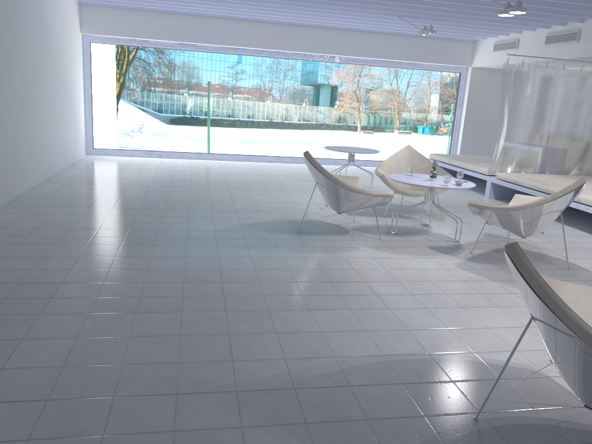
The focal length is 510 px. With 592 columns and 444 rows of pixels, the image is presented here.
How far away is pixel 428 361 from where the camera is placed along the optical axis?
2545 millimetres

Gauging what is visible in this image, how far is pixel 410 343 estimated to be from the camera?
8.95 feet

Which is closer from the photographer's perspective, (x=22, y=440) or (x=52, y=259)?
(x=22, y=440)

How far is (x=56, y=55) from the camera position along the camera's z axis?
6.99m

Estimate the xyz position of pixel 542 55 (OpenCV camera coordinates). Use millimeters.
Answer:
(3731, -2515, 7758)

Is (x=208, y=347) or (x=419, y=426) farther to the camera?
(x=208, y=347)

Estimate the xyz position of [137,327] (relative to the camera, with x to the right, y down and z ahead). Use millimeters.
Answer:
(-832, 555, 2698)

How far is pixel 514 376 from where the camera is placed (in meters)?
2.46

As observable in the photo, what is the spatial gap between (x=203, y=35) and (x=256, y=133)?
276 centimetres

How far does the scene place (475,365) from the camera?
2.54 m

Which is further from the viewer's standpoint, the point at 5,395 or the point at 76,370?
the point at 76,370

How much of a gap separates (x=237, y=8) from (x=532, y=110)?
14.8 ft

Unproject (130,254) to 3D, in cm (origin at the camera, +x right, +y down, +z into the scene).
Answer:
(-124, 25, 385)

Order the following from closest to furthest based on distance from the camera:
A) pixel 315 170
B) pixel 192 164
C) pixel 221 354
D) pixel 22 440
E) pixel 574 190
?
pixel 22 440 → pixel 221 354 → pixel 574 190 → pixel 315 170 → pixel 192 164

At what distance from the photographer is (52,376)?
7.21 ft

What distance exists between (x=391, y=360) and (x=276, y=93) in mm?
9119

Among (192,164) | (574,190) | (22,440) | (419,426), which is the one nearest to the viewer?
(22,440)

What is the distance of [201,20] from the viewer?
8664 mm

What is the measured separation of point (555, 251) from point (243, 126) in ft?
24.7

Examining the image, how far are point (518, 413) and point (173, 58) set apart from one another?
32.2 feet

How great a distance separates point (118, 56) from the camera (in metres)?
10.2

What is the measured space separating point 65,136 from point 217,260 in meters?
4.89

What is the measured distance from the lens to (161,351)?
2.47 m
